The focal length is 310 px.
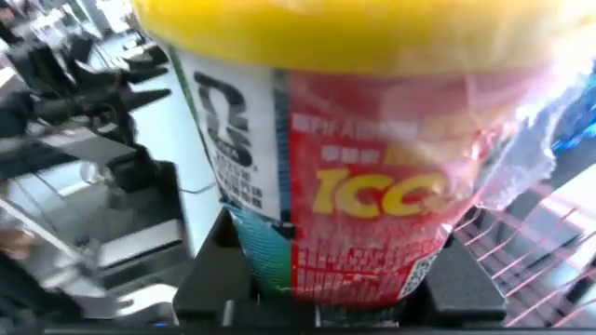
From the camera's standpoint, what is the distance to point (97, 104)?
0.48m

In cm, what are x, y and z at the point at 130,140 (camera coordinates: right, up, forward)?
(-30.1, 4.8, 54.3)

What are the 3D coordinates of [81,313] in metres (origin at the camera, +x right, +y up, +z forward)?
(-0.293, -0.199, 0.406)

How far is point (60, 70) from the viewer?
0.47 meters

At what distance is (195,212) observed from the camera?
1488 mm

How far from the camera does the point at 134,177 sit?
1.905 feet

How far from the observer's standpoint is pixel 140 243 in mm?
514

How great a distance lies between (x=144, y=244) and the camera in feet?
1.68

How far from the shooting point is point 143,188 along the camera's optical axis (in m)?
0.60

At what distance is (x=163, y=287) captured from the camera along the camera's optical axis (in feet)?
1.54

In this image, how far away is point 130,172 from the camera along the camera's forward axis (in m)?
0.57

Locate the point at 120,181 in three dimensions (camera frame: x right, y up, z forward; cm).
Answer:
(-33.9, -2.9, 57.6)
